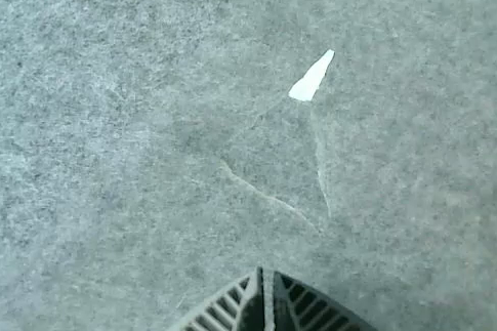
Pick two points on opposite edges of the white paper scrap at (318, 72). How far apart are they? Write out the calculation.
True size ≈ 2.5 cm
Edges: (296, 100), (335, 52)
Size in pixels = √((335 - 296)² + (100 - 52)²) = 62 px
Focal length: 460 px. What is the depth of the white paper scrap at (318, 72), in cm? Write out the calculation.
Depth = focal length × true size / size in pixels = 460 × 2.5 / 62 = 18.5 cm
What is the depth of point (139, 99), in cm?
18.0
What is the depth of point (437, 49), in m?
0.181
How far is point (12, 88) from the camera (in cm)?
18.3
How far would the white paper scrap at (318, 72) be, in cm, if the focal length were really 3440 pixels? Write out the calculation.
Depth = focal length × true size / size in pixels = 3440 × 2.5 / 62 = 138.7 cm
